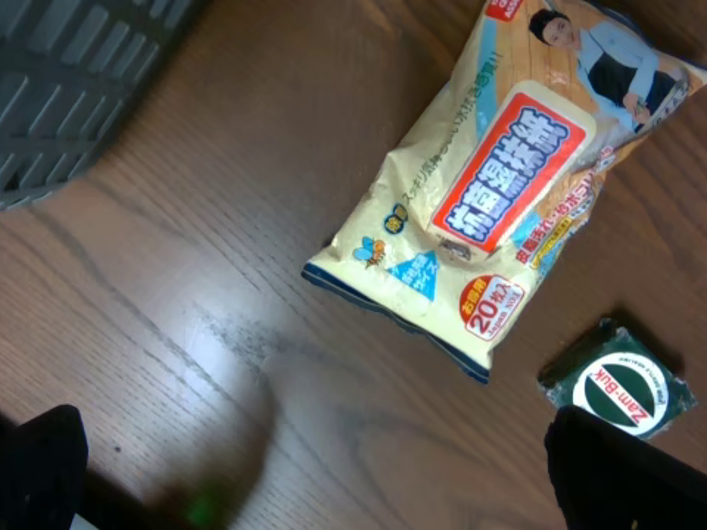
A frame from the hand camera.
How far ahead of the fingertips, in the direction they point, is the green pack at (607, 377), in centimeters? 16.2 centimeters.
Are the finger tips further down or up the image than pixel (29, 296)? Down.
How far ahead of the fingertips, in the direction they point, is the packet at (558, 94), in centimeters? 18.5 centimeters.
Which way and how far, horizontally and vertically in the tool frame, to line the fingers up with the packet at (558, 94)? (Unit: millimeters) Right by 127 millimeters; up by 44 millimeters.
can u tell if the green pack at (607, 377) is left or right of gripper Right.
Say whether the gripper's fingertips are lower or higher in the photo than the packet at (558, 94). Lower.
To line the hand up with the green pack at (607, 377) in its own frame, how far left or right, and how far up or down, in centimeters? Right by 18.4 centimeters; down by 11.8 centimeters.
